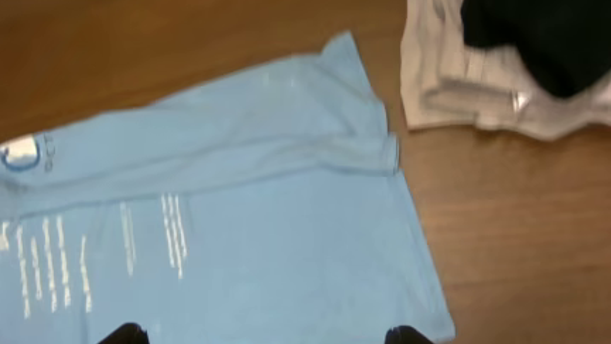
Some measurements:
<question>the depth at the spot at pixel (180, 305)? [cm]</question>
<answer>around 48.7 centimeters</answer>
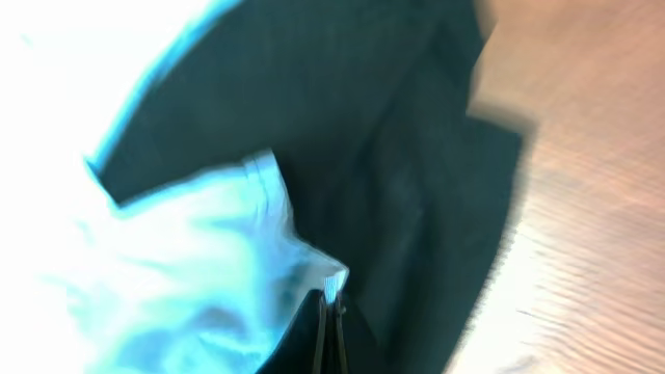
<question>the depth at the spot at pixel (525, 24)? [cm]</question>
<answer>around 19.9 centimeters</answer>
